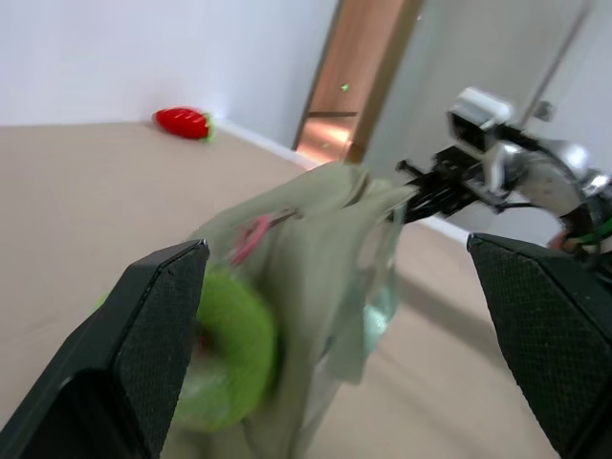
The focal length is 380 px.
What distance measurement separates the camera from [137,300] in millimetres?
65

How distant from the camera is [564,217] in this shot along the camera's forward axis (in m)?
0.38

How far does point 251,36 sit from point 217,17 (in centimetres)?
11.4

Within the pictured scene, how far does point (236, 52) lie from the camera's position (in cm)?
86.2

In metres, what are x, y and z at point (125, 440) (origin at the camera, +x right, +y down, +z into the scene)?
(-0.031, 0.035, 0.062)

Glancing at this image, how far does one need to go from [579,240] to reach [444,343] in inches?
6.97

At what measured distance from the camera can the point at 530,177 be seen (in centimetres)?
36.8

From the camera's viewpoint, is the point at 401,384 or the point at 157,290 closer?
the point at 157,290

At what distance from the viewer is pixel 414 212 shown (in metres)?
0.38

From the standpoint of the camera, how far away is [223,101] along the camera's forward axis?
901mm

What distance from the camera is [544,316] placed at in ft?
0.23

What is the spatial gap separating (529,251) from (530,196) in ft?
1.17

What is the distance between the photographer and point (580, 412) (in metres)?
0.06

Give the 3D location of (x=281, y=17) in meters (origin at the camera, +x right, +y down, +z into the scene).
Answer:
(-0.068, -0.539, 0.934)

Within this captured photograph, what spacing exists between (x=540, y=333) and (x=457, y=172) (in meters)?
0.31

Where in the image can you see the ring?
[222, 349]

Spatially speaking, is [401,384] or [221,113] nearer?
[401,384]

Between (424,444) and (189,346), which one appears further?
(424,444)
